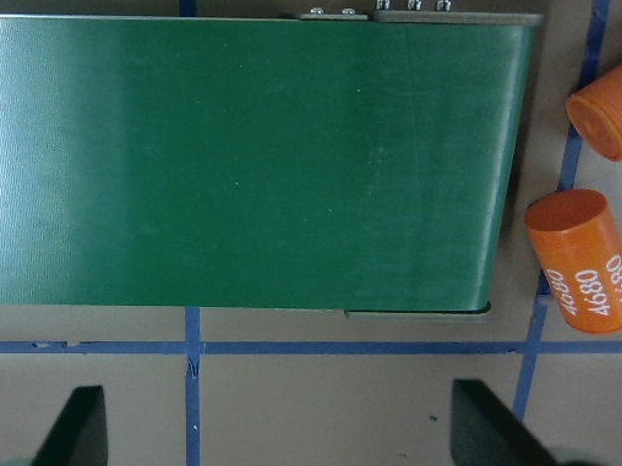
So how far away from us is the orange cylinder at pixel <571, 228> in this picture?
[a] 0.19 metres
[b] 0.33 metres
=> b
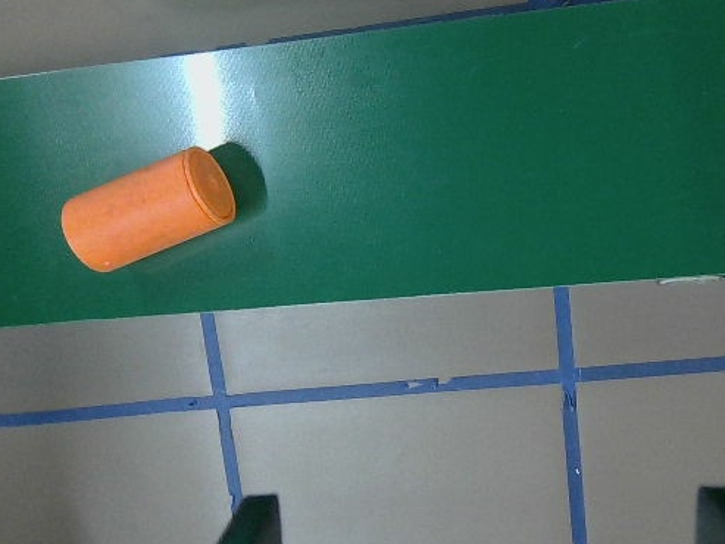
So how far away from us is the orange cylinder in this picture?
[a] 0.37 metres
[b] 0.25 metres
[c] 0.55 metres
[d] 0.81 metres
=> a
